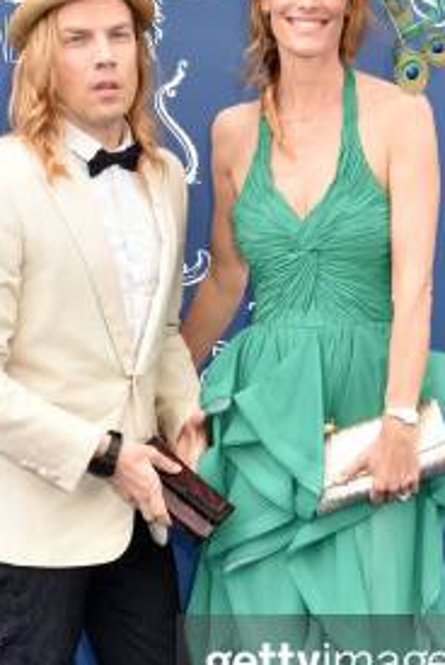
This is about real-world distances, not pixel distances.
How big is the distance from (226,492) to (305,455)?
0.60ft

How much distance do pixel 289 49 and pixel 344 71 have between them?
0.12 meters

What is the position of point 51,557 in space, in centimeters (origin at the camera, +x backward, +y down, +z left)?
(-240, 37, 28)

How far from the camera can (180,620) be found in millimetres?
2596

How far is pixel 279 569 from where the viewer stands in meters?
2.36

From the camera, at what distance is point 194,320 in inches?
102

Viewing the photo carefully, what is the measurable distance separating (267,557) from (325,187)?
24.0 inches

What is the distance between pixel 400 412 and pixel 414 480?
0.37 ft

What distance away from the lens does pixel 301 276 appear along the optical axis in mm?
2336

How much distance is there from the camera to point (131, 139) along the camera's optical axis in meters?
2.46

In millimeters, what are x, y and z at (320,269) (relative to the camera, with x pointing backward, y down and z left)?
(-2327, -100, -157)

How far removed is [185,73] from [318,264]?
0.67m

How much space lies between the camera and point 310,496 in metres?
2.28

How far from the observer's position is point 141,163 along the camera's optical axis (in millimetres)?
2444

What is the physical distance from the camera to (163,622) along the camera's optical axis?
2578mm

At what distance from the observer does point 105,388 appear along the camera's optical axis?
2406mm

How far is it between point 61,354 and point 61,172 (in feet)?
0.95

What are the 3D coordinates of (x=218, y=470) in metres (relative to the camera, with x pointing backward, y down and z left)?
(-2.40, 0.23, 0.01)
